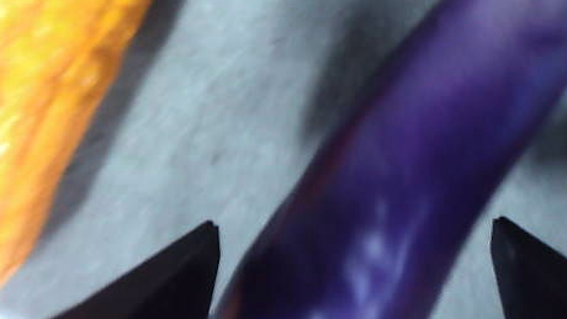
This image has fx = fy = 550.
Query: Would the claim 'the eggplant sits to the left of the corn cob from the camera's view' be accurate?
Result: no
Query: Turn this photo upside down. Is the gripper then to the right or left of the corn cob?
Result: left
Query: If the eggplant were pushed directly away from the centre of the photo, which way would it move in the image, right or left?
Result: right
